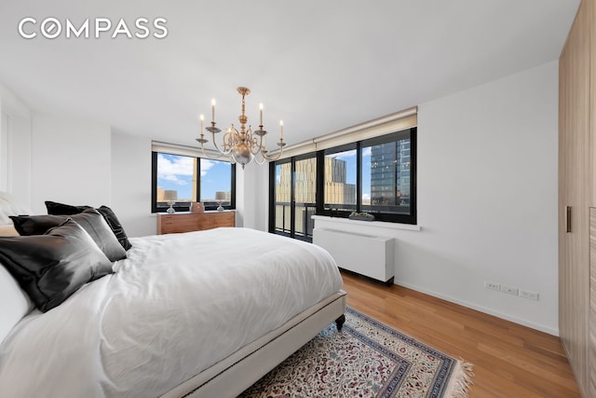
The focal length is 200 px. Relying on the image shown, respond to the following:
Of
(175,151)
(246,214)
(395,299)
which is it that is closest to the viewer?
(395,299)

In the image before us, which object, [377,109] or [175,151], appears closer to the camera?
[377,109]

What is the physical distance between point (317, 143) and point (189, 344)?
3.56m

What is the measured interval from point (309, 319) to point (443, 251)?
1.89 metres

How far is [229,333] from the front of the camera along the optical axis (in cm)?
107

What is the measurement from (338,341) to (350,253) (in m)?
1.47

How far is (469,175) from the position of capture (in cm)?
223

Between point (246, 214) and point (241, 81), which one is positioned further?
point (246, 214)

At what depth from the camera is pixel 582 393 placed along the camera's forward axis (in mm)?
1225

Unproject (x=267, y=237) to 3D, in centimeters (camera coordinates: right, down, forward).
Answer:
(-33, 41, 219)

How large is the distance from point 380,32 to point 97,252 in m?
2.33

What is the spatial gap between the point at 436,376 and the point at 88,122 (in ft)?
16.9

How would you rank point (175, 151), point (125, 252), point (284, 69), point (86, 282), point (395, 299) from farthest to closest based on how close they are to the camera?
point (175, 151), point (395, 299), point (284, 69), point (125, 252), point (86, 282)

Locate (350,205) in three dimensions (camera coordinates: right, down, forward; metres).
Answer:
(0.93, 0.12, 3.59)

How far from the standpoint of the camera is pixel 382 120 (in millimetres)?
2887

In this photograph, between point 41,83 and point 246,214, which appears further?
point 246,214

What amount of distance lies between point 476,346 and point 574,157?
1579 mm

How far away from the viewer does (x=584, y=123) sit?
124cm

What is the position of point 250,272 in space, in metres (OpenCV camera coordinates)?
(-0.30, 0.47, 1.31)

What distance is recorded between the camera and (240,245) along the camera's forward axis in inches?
73.9

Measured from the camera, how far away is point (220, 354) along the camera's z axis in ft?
3.40

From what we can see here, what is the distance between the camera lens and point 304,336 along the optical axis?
1488mm

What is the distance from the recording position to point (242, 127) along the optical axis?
2.03 meters
